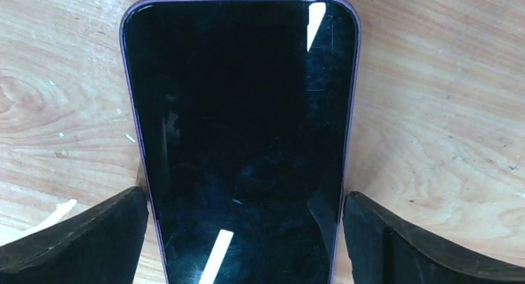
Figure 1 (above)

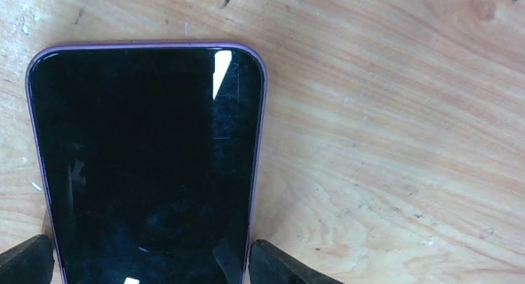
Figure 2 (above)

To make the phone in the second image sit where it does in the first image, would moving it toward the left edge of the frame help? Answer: no
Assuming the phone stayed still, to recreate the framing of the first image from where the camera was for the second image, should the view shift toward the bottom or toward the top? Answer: toward the bottom
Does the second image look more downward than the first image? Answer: no
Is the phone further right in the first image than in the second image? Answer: yes
